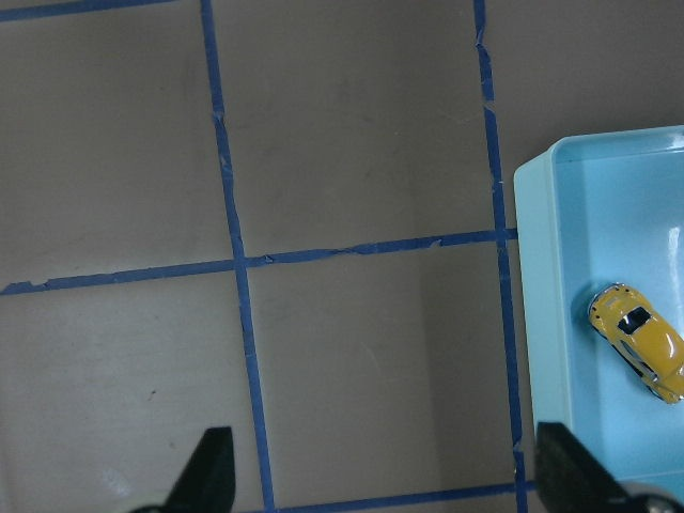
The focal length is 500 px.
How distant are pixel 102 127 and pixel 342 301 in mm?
264

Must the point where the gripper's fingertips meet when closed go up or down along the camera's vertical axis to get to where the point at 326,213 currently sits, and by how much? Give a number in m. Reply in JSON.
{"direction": "up", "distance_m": 0.097}

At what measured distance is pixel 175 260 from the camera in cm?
44.9

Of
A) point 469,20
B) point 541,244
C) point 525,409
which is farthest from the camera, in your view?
point 525,409

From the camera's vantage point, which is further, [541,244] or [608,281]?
[608,281]

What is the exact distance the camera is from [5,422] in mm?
460

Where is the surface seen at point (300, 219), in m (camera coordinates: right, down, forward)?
(-0.039, -0.033, 0.447)

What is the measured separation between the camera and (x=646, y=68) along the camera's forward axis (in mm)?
437

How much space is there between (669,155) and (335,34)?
31.6 centimetres

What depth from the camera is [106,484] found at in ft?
1.528

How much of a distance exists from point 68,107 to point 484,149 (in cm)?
36.9

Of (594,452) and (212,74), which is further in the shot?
(594,452)

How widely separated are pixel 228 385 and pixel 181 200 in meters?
0.174

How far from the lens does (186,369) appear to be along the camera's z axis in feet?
1.499

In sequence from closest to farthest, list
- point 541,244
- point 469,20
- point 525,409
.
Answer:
point 541,244
point 469,20
point 525,409

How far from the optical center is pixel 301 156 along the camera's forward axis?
0.442 meters

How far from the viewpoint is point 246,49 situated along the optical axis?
434 mm

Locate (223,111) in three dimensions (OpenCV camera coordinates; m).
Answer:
(-0.106, -0.128, 0.438)

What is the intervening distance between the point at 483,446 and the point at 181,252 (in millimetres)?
331

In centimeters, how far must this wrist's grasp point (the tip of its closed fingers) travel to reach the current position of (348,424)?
31.8

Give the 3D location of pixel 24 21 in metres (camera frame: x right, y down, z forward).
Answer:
(-0.280, -0.205, 0.431)

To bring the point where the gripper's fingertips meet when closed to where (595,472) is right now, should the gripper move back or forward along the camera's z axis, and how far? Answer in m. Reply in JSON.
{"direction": "back", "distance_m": 0.045}

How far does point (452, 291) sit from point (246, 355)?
0.648ft

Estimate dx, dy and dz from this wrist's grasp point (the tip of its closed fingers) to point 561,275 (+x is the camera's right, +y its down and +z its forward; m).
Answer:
(0.142, -0.044, 0.192)

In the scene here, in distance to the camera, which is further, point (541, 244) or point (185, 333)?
point (185, 333)

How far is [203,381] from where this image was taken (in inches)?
18.03

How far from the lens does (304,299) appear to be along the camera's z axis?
1.484ft
